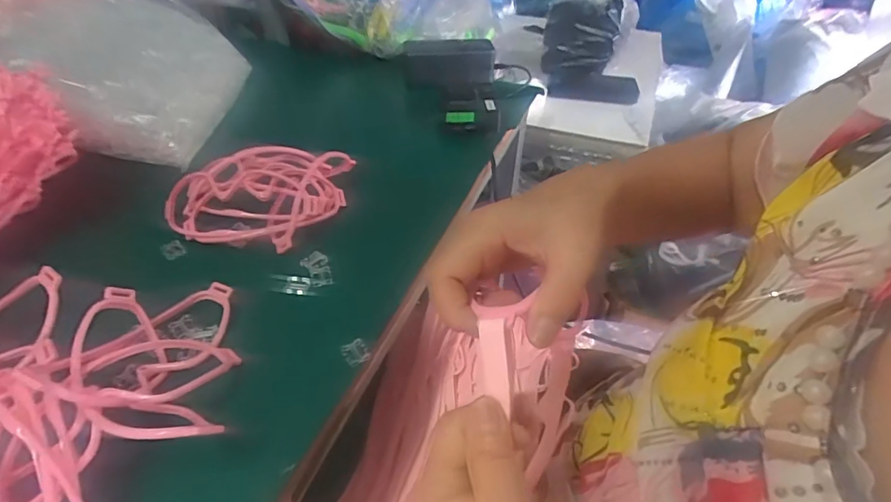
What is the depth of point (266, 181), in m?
0.429
